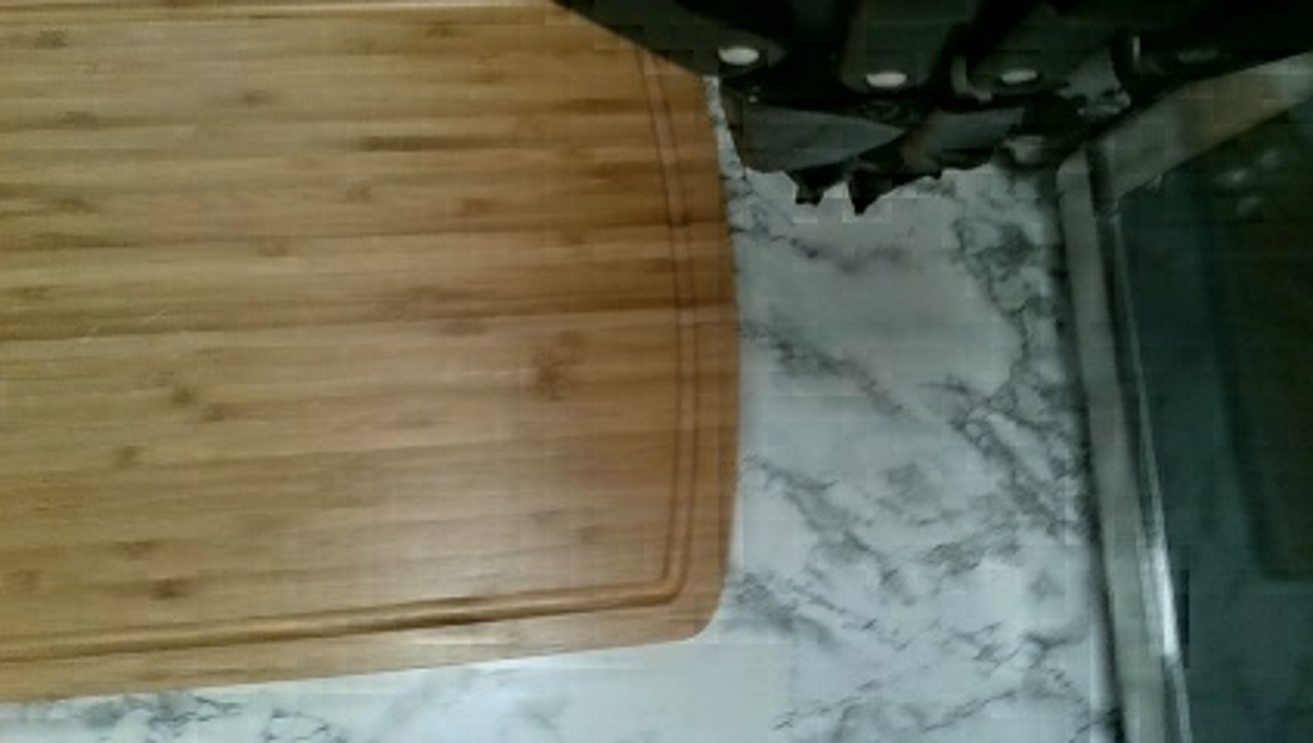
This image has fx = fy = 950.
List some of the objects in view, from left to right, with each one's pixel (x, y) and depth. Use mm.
- wooden cutting board: [339, 338]; 384 mm
- black glass stovetop: [1218, 249]; 394 mm

